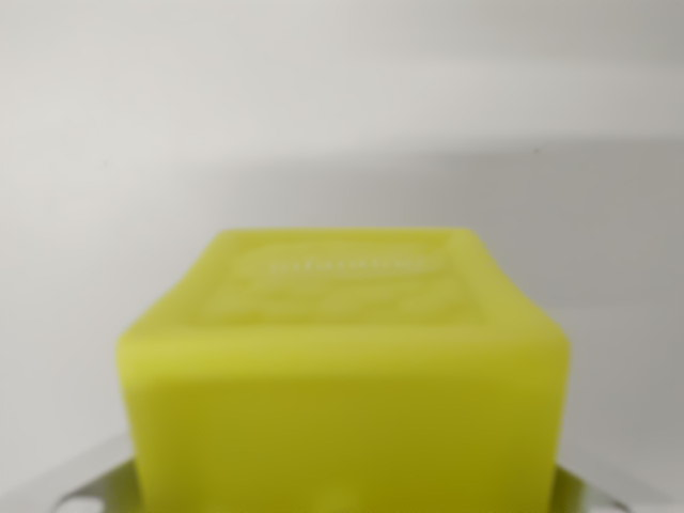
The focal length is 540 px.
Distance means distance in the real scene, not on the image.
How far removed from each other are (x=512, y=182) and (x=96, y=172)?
141 mm

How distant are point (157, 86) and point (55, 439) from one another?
0.14 m

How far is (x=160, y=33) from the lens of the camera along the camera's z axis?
0.17m

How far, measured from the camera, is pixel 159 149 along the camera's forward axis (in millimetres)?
183

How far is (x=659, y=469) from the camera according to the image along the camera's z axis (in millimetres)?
214

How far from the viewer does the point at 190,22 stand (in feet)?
0.56

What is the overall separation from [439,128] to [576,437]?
0.431 feet

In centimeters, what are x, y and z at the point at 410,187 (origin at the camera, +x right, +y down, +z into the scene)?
(2.1, -2.4, 18.5)

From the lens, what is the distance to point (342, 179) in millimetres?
184

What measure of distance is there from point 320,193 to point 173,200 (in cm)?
5.1

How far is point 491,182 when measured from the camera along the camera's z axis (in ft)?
0.60

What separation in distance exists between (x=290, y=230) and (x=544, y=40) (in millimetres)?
103

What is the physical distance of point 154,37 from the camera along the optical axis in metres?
0.17

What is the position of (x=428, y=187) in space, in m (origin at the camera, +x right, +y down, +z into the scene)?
(0.027, -0.024, 0.185)

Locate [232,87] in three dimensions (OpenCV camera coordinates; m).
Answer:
(-0.038, -0.056, 0.177)

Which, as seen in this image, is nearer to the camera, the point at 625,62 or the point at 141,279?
the point at 625,62

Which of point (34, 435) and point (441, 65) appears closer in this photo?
point (441, 65)

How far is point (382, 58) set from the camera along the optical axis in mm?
173

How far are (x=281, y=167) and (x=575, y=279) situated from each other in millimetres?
111

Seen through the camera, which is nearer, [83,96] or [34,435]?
[83,96]

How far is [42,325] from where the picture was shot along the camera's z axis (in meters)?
0.20
